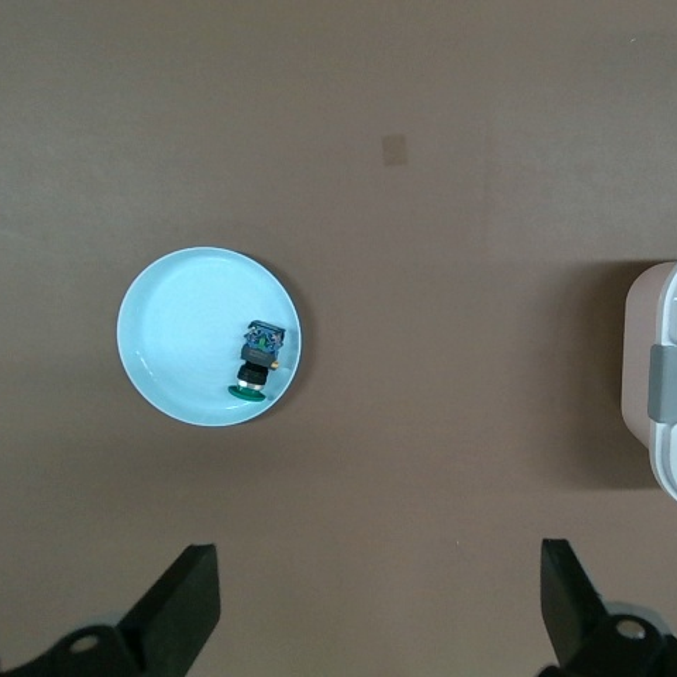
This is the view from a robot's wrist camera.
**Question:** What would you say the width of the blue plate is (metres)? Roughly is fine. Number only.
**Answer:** 0.19

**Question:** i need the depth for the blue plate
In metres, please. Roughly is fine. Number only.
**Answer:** 0.57

